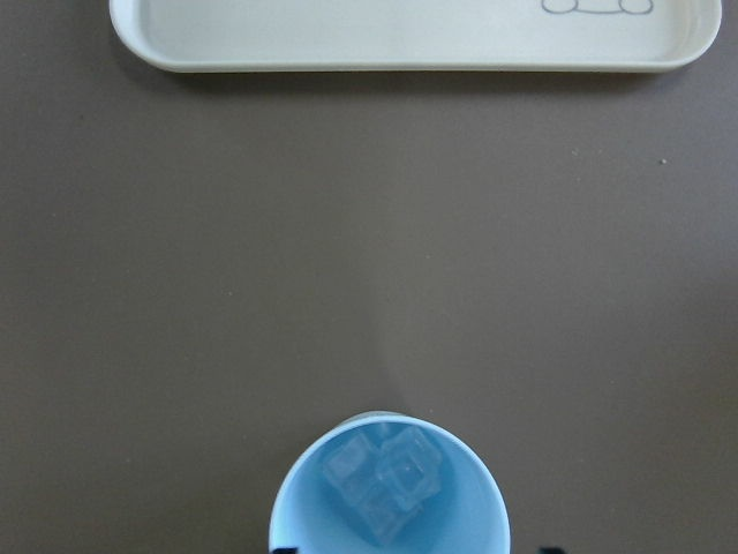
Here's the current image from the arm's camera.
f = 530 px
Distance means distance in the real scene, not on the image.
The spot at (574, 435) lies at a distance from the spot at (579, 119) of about 160 mm.
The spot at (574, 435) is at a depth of 258 mm.
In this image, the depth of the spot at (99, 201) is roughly 261 mm.
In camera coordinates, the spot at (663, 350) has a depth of 265 mm.
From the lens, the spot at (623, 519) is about 255 mm away.
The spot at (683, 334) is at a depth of 266 mm.
